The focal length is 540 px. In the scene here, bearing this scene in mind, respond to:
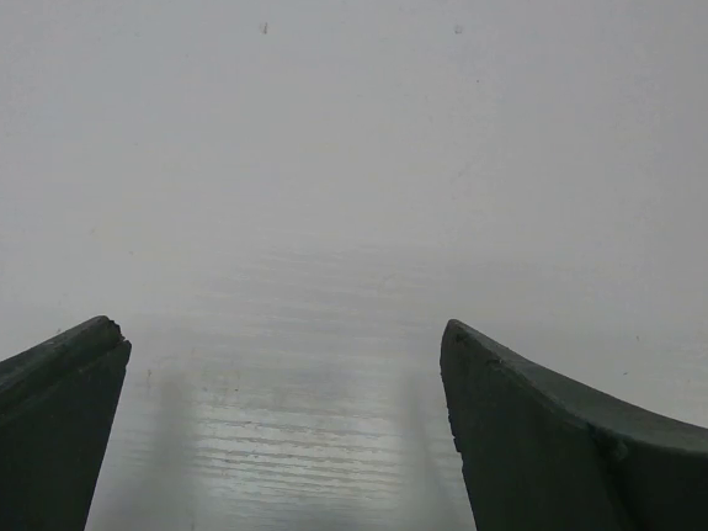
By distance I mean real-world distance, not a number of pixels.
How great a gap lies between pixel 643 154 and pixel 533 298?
0.086m

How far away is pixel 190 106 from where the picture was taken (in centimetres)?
23.3

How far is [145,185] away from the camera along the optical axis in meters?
0.213

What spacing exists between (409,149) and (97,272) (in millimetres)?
135

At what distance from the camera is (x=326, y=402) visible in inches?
7.03

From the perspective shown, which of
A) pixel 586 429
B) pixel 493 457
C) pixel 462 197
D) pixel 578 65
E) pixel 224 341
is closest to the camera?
pixel 586 429

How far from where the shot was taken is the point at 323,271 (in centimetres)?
20.0

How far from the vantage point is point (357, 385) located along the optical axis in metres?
0.182

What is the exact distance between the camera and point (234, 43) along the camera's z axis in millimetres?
252

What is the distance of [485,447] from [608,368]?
0.305 feet

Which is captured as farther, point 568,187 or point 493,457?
point 568,187

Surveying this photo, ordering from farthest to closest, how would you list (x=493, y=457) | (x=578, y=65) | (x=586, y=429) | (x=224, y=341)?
(x=578, y=65)
(x=224, y=341)
(x=493, y=457)
(x=586, y=429)

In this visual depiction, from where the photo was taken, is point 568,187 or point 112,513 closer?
point 112,513

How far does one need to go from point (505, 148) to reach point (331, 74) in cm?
8.4

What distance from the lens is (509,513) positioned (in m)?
0.105

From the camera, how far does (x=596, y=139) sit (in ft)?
0.776

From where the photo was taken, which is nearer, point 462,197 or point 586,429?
point 586,429

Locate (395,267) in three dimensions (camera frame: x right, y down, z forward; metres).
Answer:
(0.015, 0.001, 0.203)

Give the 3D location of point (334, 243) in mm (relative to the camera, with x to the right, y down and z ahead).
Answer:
(-8, -8, 206)

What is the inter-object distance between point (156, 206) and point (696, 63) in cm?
25.0

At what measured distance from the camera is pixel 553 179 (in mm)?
226

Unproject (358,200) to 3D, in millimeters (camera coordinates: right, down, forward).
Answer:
(1, -26, 216)

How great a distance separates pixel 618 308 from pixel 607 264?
18 millimetres
